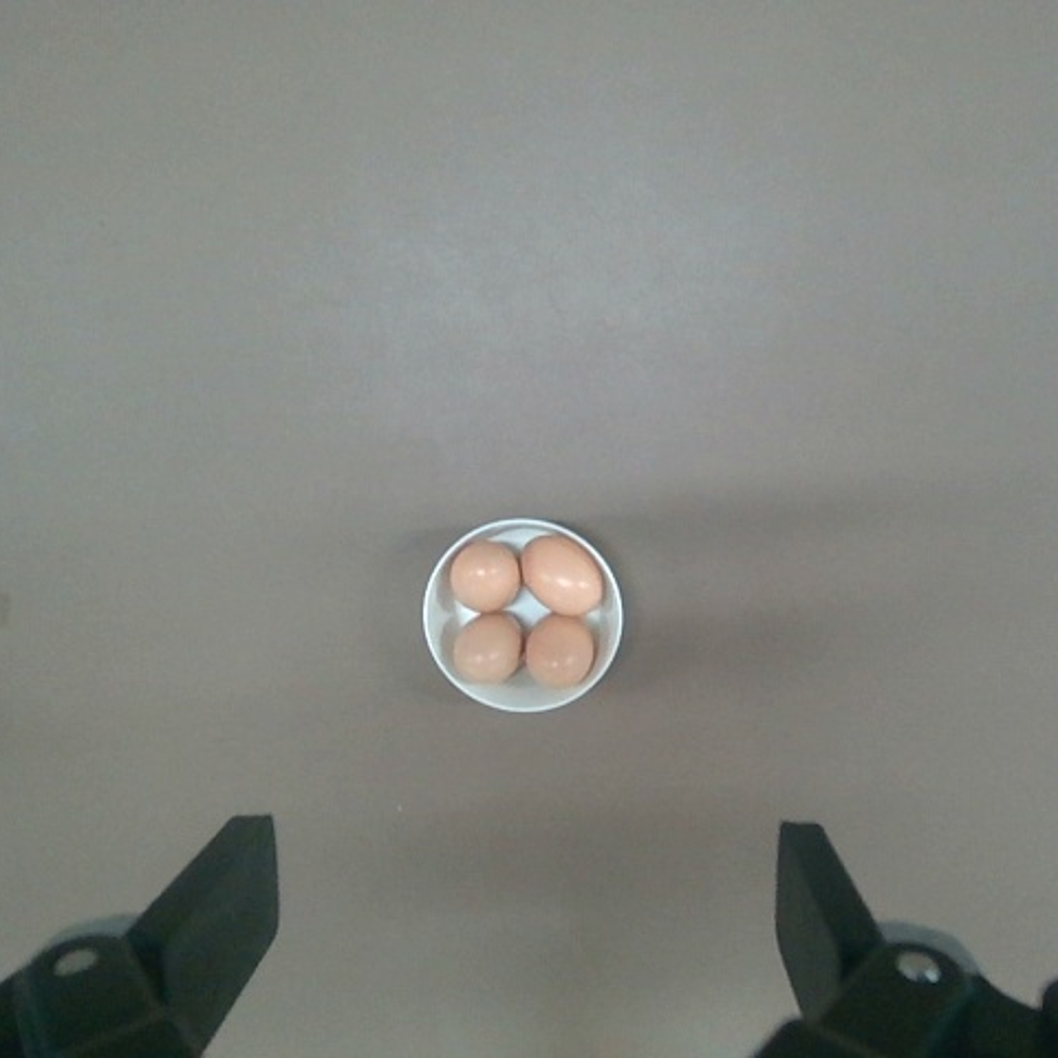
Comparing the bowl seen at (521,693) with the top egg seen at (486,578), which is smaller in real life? the top egg
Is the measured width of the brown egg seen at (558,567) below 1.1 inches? nope
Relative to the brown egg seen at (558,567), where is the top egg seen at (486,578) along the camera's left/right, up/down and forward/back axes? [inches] left: 1.7 inches; down: 0.2 inches; back: 0.3 inches
